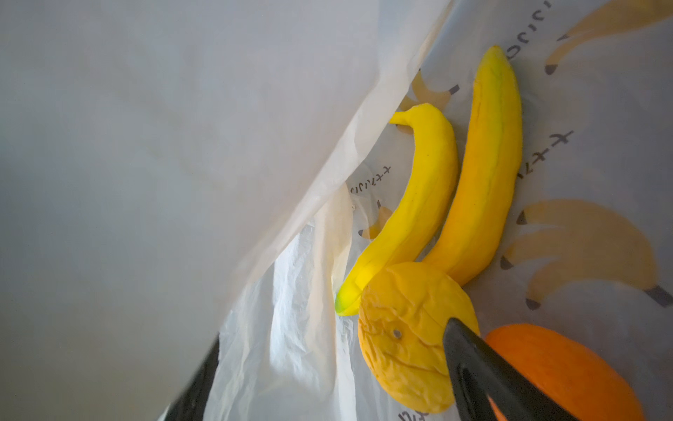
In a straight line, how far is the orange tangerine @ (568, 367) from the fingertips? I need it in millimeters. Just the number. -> 100
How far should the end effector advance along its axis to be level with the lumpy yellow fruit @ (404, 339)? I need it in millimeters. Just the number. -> 13
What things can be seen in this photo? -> Two bananas, a lumpy round fruit, a smoother round fruit, a pale sheet or bag with printed pictures, and dark gripper fingers are in view.
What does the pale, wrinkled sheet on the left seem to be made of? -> Thin plastic
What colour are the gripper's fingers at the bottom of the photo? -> Black
